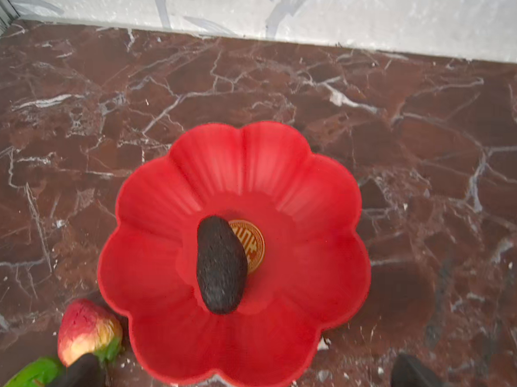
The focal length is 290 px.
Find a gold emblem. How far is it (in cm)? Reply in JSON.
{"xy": [249, 234], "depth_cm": 32.7}
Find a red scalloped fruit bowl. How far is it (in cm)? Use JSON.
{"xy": [249, 172], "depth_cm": 34.7}
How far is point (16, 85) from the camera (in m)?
0.510
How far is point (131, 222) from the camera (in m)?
0.307
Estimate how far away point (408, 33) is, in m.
0.434
